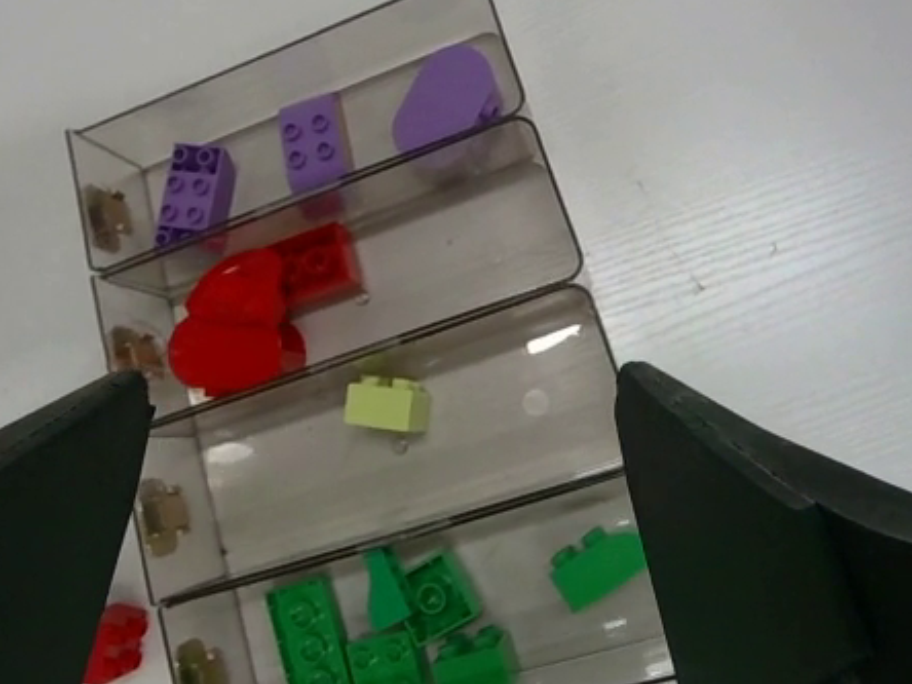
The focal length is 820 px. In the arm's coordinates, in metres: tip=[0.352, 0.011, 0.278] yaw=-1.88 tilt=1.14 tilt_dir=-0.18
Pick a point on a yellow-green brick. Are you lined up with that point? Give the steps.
Yellow-green brick: at (389, 405)
Spot straight below the gripper: (549, 442)
Gap right in the image: about -0.068 m
Gap up in the image: about 0.017 m
Image right, in the arm's axes = (cos(yaw), sin(yaw)) = (cos(-1.88), sin(-1.88)) = (-0.304, -0.953)
Image up, in the arm's axes = (-sin(yaw), cos(yaw)) = (0.953, -0.304)
Move = gap right * image right + gap up * image up = -0.068 * (-0.304, -0.953) + 0.017 * (0.953, -0.304) = (0.037, 0.060) m
New position = tip + move = (0.352, 0.011) + (0.037, 0.060) = (0.389, 0.071) m
Distance to move = sqrt(0.037^2 + 0.060^2) = 0.070 m
Lined up (within 0.02 m)? 0.070 >= 0.02, so no
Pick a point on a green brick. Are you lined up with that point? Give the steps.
Green brick: at (389, 668)
Spot straight below the gripper: (549, 442)
Gap right in the image: about -0.075 m
Gap up in the image: about -0.101 m
Image right, in the arm's axes = (cos(yaw), sin(yaw)) = (cos(-1.88), sin(-1.88)) = (-0.304, -0.953)
Image up, in the arm's axes = (-sin(yaw), cos(yaw)) = (0.953, -0.304)
Move = gap right * image right + gap up * image up = -0.075 * (-0.304, -0.953) + (-0.101) * (0.953, -0.304) = (-0.073, 0.102) m
New position = tip + move = (0.352, 0.011) + (-0.073, 0.102) = (0.279, 0.113) m
Distance to move = sqrt((-0.073)^2 + 0.102^2) = 0.125 m
Lined up (within 0.02 m)? 0.125 >= 0.02, so no
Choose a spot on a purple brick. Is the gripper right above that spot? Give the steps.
Purple brick: at (315, 148)
Spot straight below the gripper: (549, 442)
Gap right in the image: about -0.110 m
Gap up in the image: about 0.153 m
Image right, in the arm's axes = (cos(yaw), sin(yaw)) = (cos(-1.88), sin(-1.88)) = (-0.304, -0.953)
Image up, in the arm's axes = (-sin(yaw), cos(yaw)) = (0.953, -0.304)
Move = gap right * image right + gap up * image up = -0.110 * (-0.304, -0.953) + 0.153 * (0.953, -0.304) = (0.179, 0.058) m
New position = tip + move = (0.352, 0.011) + (0.179, 0.058) = (0.531, 0.069) m
Distance to move = sqrt(0.179^2 + 0.058^2) = 0.188 m
Lined up (within 0.02 m)? 0.188 >= 0.02, so no
